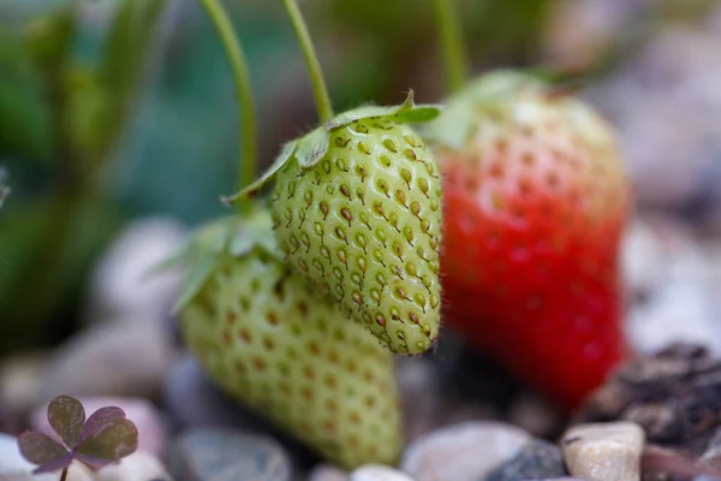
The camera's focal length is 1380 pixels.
The width of the green strawberry at column 364, row 220 is 18 mm.
At full length, the green strawberry at column 364, row 220 measures close to 26 mm.
The real-world distance between the three-leaf clover at column 79, row 437 and the strawberry calyx at column 321, row 138 is approximately 40 mm.
